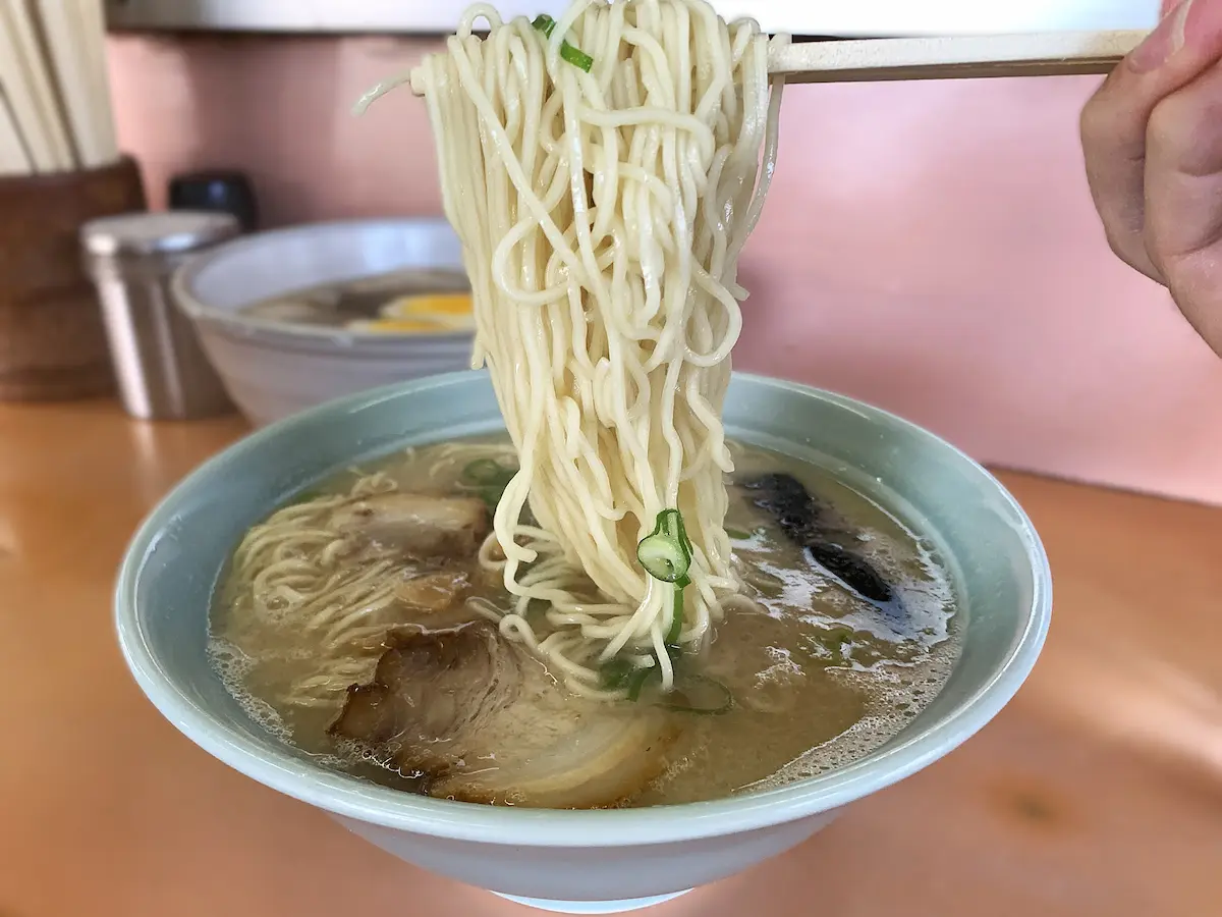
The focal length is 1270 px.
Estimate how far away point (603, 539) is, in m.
0.34
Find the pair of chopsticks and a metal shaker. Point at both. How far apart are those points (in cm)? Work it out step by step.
Pair of chopsticks: pixel (943, 55), depth ≈ 29.4 cm
Metal shaker: pixel (152, 311), depth ≈ 55.1 cm
Difference across the image ≈ 27.7 cm
Depth difference = 55.1 - 29.4 = 25.7 cm
Distance = sqrt(difference across the image^2 + depth difference^2) = sqrt(27.7^2 + 25.7^2) = 37.8 cm
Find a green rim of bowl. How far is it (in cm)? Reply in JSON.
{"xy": [548, 819], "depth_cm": 25.9}
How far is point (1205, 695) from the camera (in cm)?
39.4
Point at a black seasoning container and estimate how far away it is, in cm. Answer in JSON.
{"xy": [216, 195], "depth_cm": 64.1}
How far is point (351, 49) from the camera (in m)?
0.62
